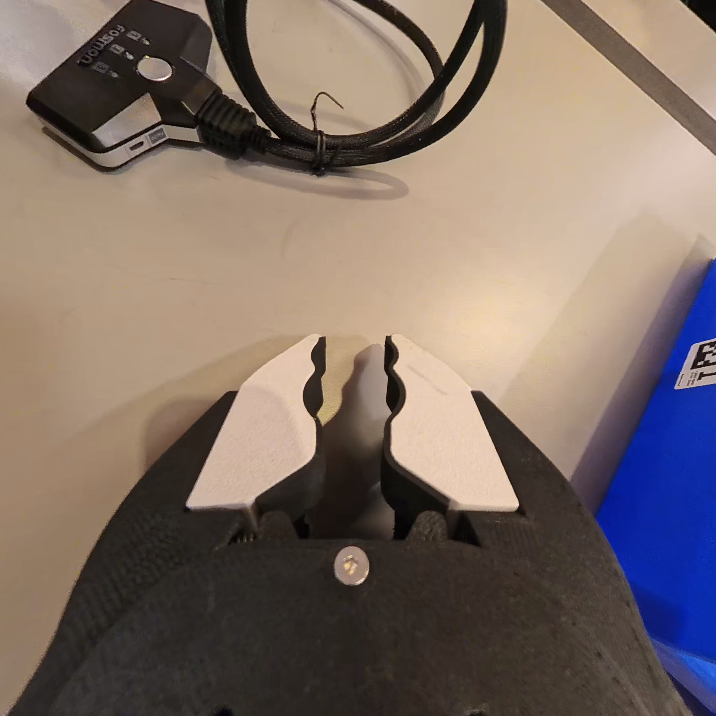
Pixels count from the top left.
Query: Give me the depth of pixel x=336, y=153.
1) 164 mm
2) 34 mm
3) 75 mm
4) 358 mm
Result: 1
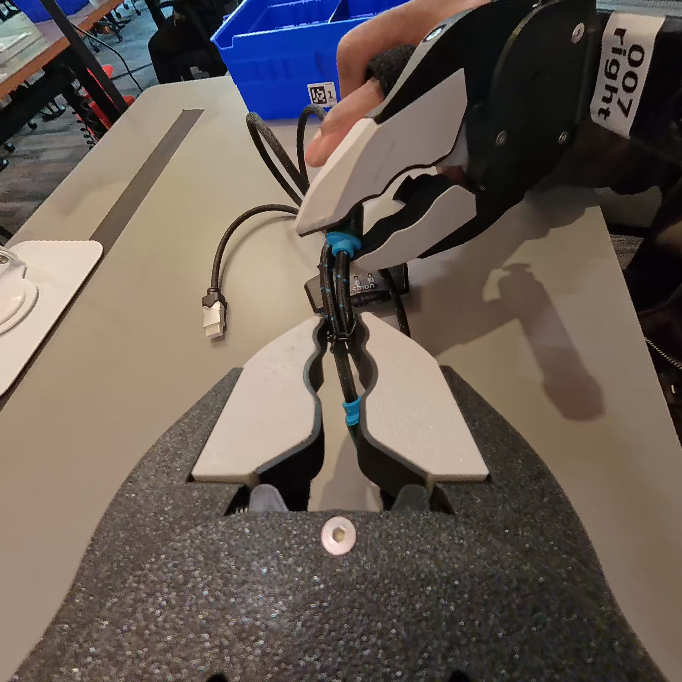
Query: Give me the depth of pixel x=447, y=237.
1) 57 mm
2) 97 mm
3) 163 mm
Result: 3
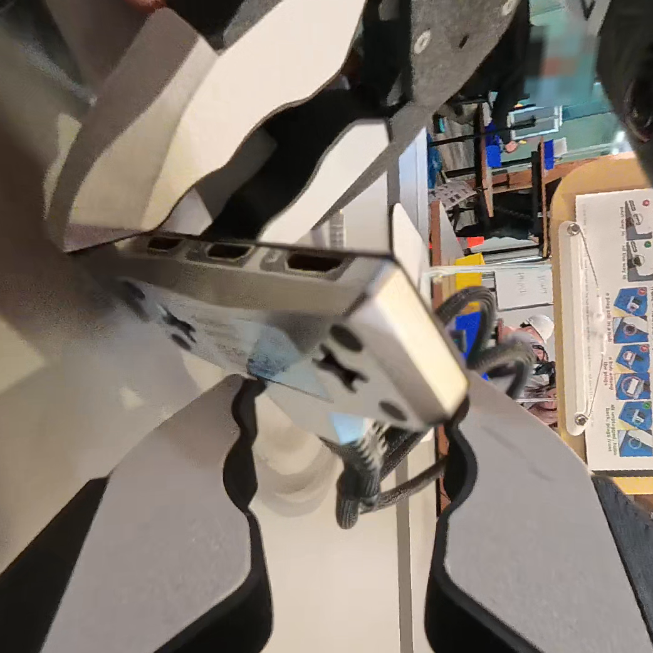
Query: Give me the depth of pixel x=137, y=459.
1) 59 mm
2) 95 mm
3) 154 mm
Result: 2
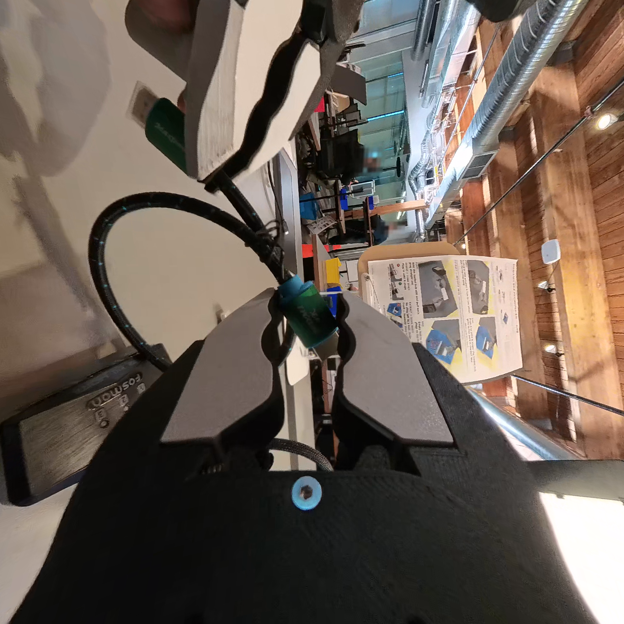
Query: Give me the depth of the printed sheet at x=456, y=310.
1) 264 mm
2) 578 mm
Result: 2
